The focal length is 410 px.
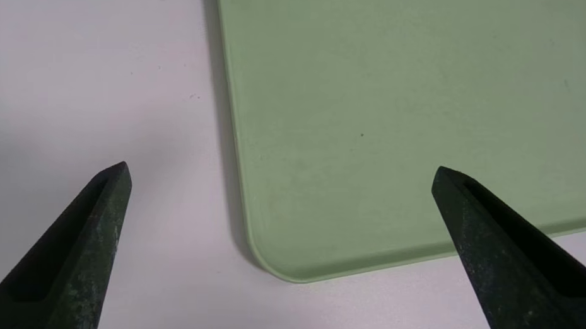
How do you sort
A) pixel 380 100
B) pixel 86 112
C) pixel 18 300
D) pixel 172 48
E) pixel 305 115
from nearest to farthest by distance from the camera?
pixel 18 300 < pixel 86 112 < pixel 172 48 < pixel 305 115 < pixel 380 100

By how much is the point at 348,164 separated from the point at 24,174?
0.632 feet

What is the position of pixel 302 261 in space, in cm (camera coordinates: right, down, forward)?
(0.5, 6.0, 25.1)

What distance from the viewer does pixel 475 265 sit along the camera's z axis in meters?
0.105

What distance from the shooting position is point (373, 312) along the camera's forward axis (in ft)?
0.869

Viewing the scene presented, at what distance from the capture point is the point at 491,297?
98mm

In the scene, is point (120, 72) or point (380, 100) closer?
point (120, 72)

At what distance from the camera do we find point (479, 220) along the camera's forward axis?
0.338 feet

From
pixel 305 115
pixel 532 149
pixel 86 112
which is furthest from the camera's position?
pixel 532 149

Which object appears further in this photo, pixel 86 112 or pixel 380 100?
pixel 380 100

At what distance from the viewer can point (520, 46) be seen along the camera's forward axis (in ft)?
1.103

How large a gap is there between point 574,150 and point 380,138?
0.172 m

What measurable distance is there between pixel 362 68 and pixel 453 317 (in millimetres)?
182

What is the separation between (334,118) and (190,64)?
9.7cm

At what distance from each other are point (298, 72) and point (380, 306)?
0.161 metres

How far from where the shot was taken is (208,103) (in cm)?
24.6

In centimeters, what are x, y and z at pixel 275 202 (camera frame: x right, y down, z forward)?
(-1.1, 2.4, 25.0)

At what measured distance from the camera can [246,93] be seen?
25.3 cm

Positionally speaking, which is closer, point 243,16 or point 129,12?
point 129,12

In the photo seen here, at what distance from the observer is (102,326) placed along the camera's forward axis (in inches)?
8.18

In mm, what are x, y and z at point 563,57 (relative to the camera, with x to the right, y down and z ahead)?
(212, -84, 350)

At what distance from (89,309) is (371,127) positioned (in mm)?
228

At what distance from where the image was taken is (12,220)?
0.655 feet
